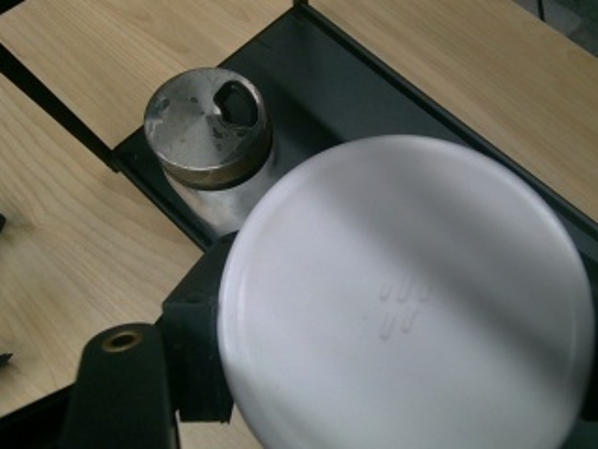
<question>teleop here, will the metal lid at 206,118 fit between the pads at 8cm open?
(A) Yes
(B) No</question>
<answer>(A)</answer>
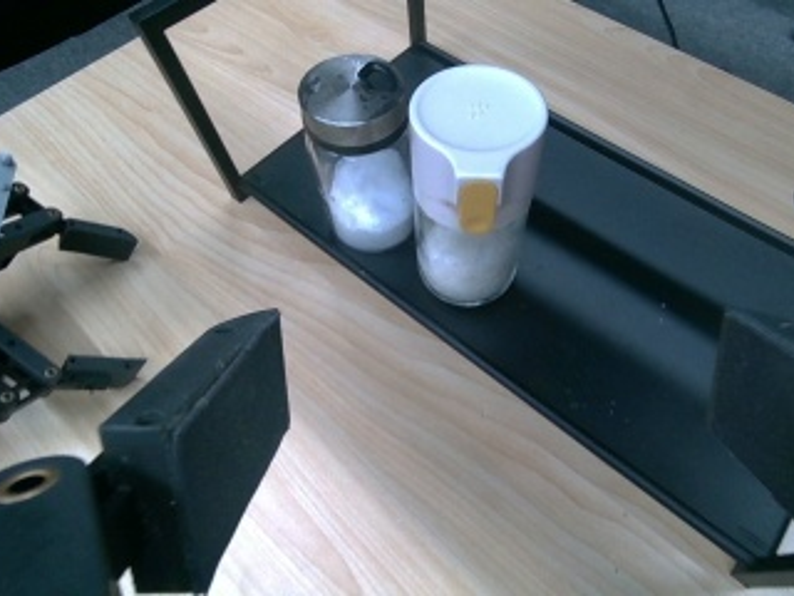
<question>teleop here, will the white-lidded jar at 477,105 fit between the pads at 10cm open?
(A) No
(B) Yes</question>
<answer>(B)</answer>
